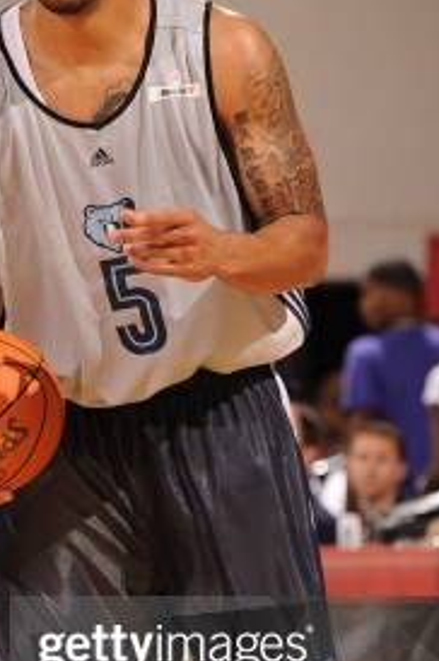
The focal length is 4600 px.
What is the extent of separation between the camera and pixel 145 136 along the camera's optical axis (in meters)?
7.18

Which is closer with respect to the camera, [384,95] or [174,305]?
[174,305]

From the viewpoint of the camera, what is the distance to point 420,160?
25.8 meters

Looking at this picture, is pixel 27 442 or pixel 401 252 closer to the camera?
pixel 27 442

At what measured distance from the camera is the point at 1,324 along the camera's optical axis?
7.48 m

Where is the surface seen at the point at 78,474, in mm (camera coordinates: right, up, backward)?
(-224, -228, -7306)

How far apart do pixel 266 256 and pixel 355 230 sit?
1870 cm

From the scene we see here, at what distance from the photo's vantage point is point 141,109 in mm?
7182

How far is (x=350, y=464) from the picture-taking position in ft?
48.4

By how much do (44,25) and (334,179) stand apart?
60.3 feet

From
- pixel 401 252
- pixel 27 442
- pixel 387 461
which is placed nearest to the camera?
pixel 27 442

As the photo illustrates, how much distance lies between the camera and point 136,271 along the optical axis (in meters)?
7.18

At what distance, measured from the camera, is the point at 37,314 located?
732 cm

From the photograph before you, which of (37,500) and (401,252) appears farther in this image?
(401,252)

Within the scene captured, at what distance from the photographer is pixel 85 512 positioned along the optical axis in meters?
7.28

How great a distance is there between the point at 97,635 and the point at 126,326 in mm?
496

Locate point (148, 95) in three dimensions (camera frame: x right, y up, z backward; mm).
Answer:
(-111, 367, -7182)

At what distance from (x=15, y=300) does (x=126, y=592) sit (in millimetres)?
501

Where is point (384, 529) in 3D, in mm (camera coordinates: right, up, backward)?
(506, -609, -14091)

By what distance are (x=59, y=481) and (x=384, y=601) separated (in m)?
5.33

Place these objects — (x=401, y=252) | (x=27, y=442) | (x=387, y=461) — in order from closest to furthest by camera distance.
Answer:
1. (x=27, y=442)
2. (x=387, y=461)
3. (x=401, y=252)

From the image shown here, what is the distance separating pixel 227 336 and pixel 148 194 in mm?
285

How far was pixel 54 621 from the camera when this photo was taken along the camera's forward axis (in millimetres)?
7261
